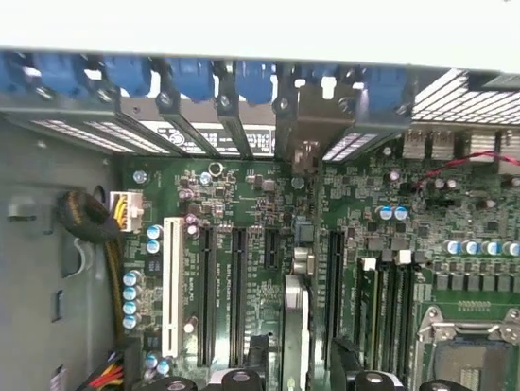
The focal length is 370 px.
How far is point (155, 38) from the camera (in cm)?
8.6
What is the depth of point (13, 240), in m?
0.149
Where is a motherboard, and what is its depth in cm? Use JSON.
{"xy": [257, 265], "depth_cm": 24.1}
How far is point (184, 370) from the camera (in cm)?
24.1
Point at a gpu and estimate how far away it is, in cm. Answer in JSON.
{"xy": [293, 360], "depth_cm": 17.3}
